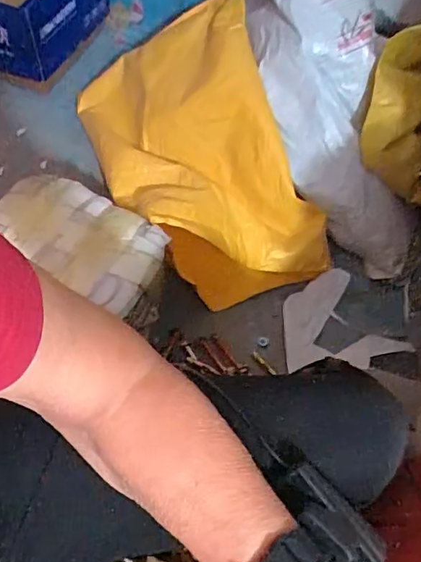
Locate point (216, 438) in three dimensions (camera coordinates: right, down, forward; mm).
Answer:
(4, 92, 287)

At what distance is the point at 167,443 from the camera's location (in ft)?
0.914

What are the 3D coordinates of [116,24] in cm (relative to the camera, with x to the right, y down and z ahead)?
(-22.5, -60.9, 122.7)

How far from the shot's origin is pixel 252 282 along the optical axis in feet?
2.916

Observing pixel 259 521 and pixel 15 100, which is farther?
pixel 15 100

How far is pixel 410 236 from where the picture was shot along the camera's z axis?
95.9 cm

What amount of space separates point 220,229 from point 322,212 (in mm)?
211

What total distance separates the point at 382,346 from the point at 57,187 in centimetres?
58.7

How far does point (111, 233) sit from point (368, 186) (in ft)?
1.626

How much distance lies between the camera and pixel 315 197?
0.922 metres

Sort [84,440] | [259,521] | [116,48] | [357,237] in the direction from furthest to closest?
1. [116,48]
2. [357,237]
3. [84,440]
4. [259,521]

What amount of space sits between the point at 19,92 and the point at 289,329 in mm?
723

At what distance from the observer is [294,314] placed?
912 millimetres

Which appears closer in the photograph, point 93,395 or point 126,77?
point 93,395

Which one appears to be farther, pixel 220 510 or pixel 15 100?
pixel 15 100

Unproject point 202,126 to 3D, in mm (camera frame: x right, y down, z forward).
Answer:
(-16, -273, 913)

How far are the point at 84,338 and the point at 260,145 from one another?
27.51 inches

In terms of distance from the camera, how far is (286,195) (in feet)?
3.004

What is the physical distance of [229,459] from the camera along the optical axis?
282 mm

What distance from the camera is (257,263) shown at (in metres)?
0.878

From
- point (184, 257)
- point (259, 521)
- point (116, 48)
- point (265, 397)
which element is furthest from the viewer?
point (116, 48)

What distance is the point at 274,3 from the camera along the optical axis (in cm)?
107.0

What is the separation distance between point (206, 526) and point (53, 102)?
0.956m
